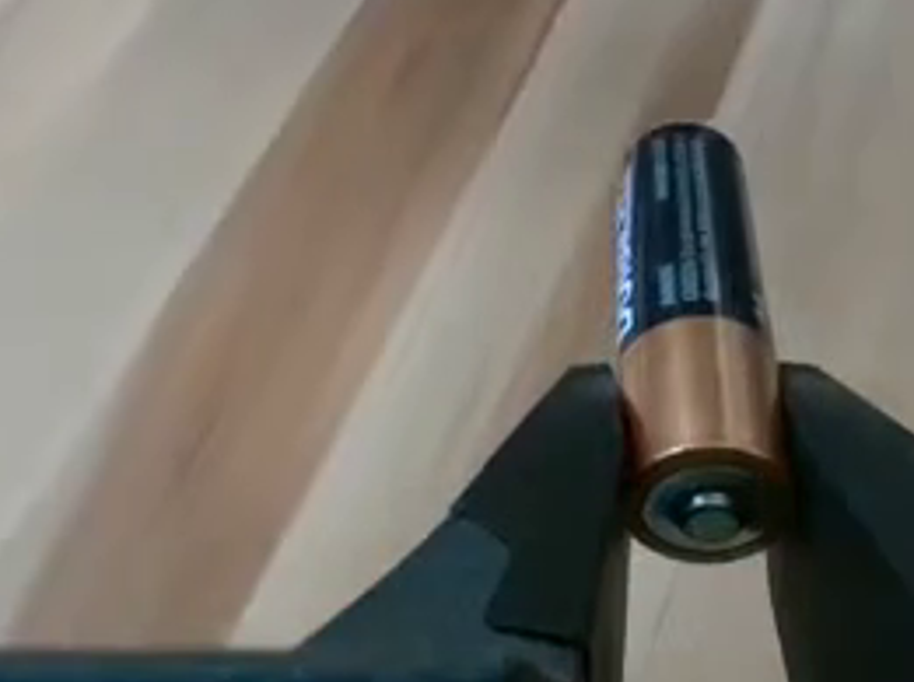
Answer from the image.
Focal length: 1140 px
Query: The copper-and-black cylindrical battery — how wide is it in reality? Roughly is fine. Reply in plain English.
Result: I'd estimate 13 millimeters.
Query: Need depth of the copper-and-black cylindrical battery from the camera. Roughly is fine. Reply in plain English.
Result: The copper-and-black cylindrical battery sits about 98 millimeters away.
